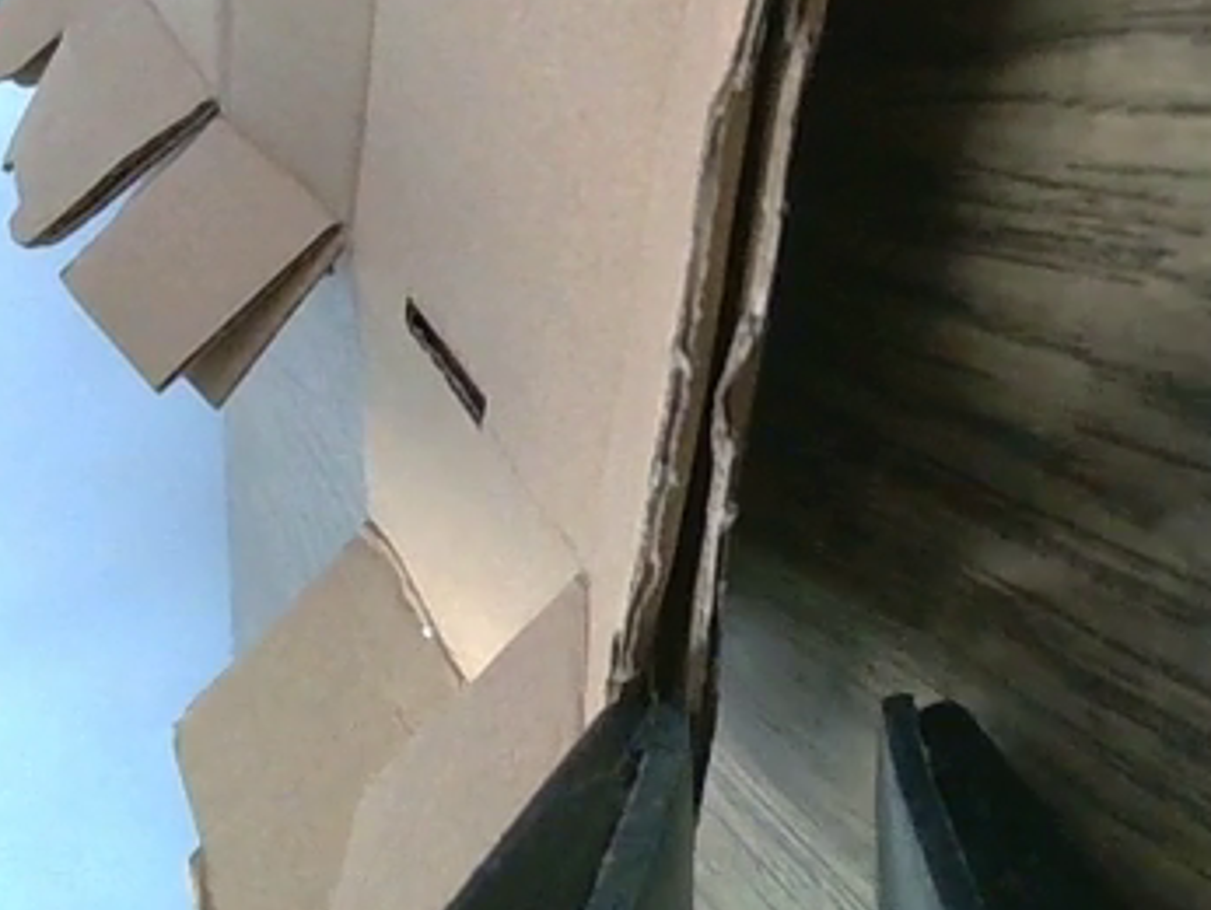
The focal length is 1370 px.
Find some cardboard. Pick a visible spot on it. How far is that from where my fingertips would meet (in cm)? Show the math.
Where the fingertips would meet: at (782, 780), depth ≈ 9.5 cm
Cardboard: at (218, 225), depth ≈ 21.0 cm
Forward = object depth - fingertip depth = 21.0 - 9.5 = 11.5 cm
Right of the fingertips ≈ -8.5 cm
Down from the fingertips ≈ -4.4 cm
Straight-line distance = sqrt(forward^2 + right^2 + down^2) = sqrt(11.5^2 + (-8.5)^2 + (-4.4)^2) = 15.0 cm
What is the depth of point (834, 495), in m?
0.116
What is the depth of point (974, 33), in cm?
9.5
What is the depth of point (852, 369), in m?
0.112
